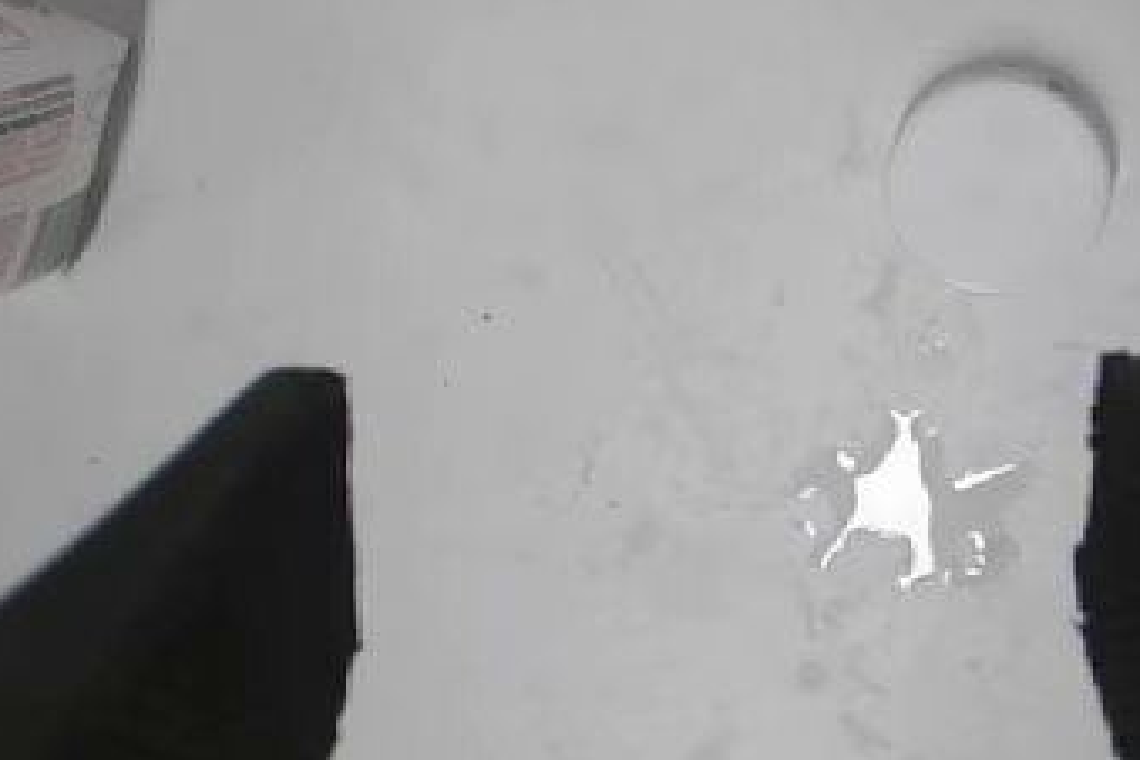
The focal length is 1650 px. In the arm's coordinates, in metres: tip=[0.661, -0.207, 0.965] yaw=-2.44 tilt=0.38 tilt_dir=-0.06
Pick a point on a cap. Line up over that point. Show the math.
Cap: at (1003, 183)
Spot straight below the gripper: (982, 117)
Offset right in the picture: about 0.004 m
Offset up in the picture: about -0.012 m
Picture right, in the arm's axes = (cos(yaw), sin(yaw)) = (cos(-2.44), sin(-2.44)) = (-0.764, -0.645)
Picture up, in the arm's axes = (-sin(yaw), cos(yaw)) = (0.645, -0.764)
Move = offset right * picture right + offset up * picture up = 0.004 * (-0.764, -0.645) + (-0.012) * (0.645, -0.764) = (-0.011, 0.007) m
Goal = tip + move = (0.661, -0.207) + (-0.011, 0.007) = (0.650, -0.200) m
Distance to move = sqrt((-0.011)^2 + 0.007^2) = 0.013 m
Lined up already (within 0.02 m)? 0.013 < 0.02, so yes
